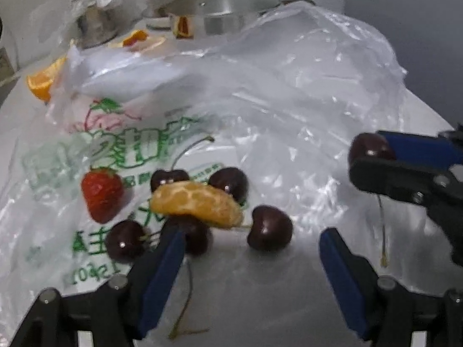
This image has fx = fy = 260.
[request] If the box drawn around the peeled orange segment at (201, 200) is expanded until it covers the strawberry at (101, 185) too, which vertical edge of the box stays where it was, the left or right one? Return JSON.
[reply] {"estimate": "right"}
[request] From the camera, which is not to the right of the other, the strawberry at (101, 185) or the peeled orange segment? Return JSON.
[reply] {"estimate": "the strawberry"}
